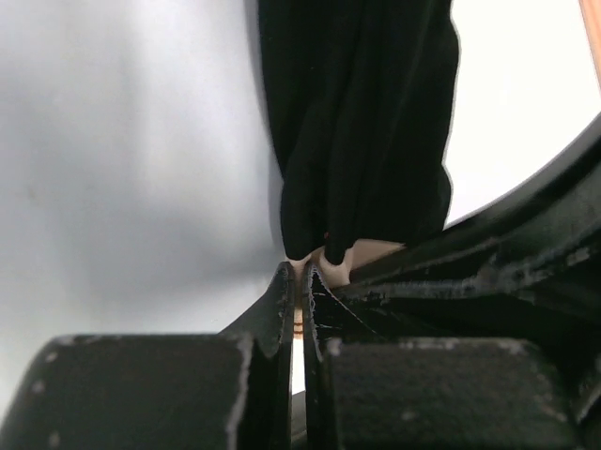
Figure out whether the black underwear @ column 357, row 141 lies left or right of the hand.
right
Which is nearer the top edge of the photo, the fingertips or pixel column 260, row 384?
the fingertips
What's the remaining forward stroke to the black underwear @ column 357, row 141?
approximately 1.4 inches
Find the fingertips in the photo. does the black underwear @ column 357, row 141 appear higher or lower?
higher
